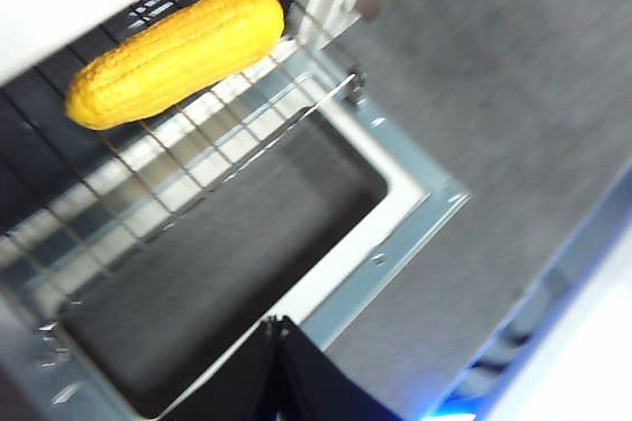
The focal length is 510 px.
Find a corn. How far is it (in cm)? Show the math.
Pixel: (214, 38)
Edge pixels: (67, 114), (279, 3)
Size in the image = sqrt((279 - 67)^2 + (114 - 3)^2) = 239 px
Actual size: about 13.8 cm
Distance from the camera = focal length * actual size / size in the image = 510 * 13.8 / 239 = 29.4 cm
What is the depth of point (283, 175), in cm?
39.2
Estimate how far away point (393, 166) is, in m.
0.41
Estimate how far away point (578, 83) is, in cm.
47.2
